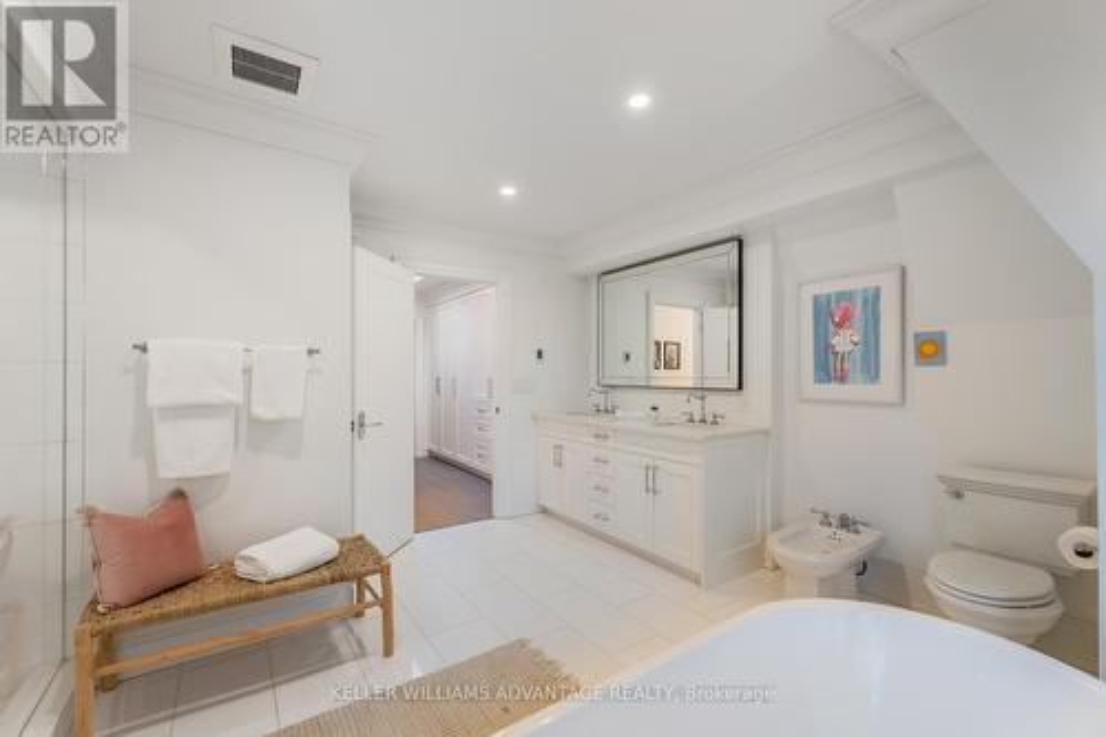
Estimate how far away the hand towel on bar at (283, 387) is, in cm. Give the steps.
Opposite edges: (279, 345), (279, 421)
Physical span ≈ 35.5 cm
Span in the image = 421 - 345 = 76 px
Focal length ≈ 470 px
Depth = focal length · physical span / span in the image = 470 · 35.5 / 76 = 219.5 cm
